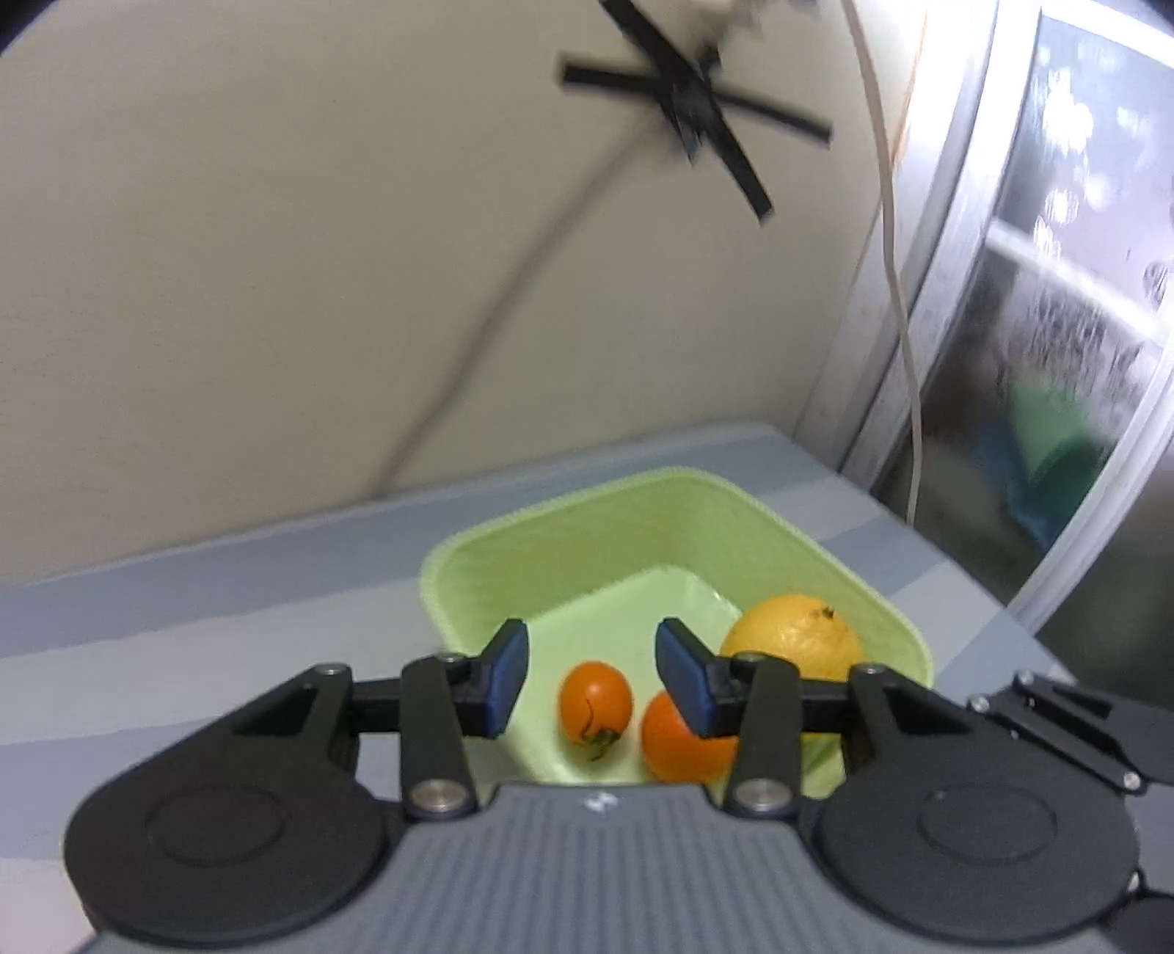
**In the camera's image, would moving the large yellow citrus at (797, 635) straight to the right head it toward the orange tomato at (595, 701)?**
No.

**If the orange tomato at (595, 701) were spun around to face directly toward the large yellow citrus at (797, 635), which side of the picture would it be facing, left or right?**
Right.

